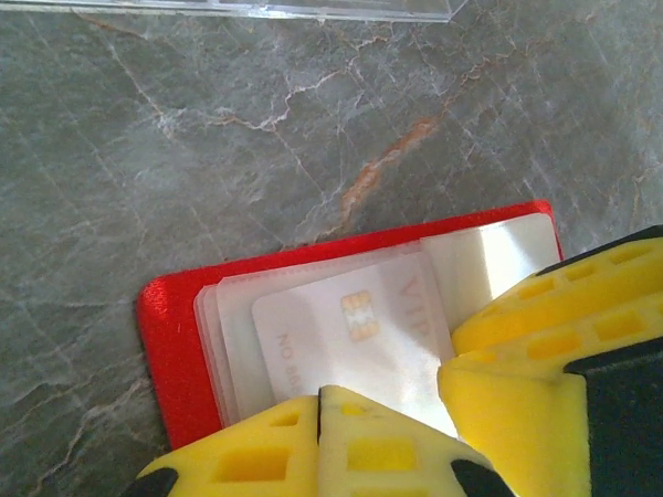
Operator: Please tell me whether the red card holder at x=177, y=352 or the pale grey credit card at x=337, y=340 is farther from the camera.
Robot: My answer is the pale grey credit card.
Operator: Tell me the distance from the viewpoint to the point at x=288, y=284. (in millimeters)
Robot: Close to 105 millimeters.
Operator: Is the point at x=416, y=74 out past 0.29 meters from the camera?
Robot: nope
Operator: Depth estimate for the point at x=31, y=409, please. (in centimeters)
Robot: Its depth is about 7.3 centimeters.
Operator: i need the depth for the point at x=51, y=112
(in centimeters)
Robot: The depth is 8.3 centimeters.
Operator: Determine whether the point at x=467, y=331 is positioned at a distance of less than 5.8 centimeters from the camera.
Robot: nope
